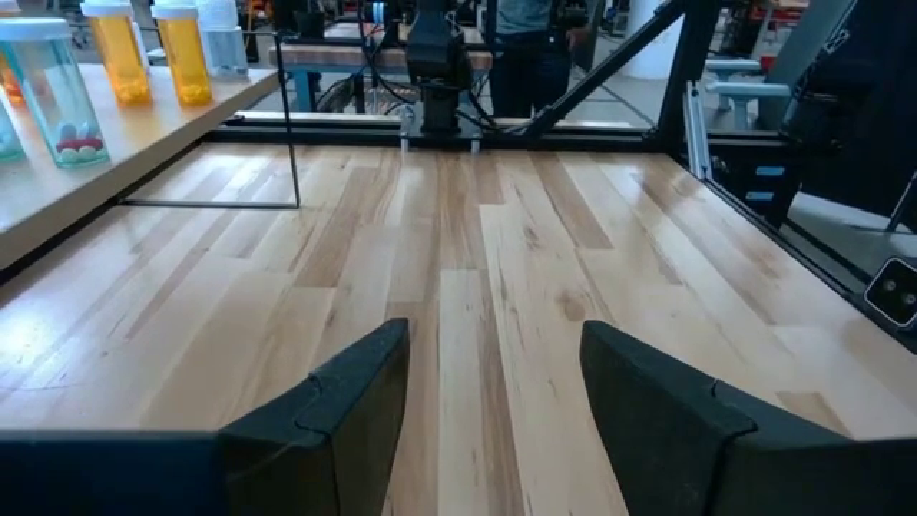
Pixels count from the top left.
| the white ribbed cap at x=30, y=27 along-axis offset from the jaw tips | 11 cm |
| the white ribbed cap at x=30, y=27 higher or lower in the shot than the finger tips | Higher |
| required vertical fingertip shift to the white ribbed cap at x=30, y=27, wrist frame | Up by 8 cm |
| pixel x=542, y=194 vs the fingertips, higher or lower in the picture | Higher |
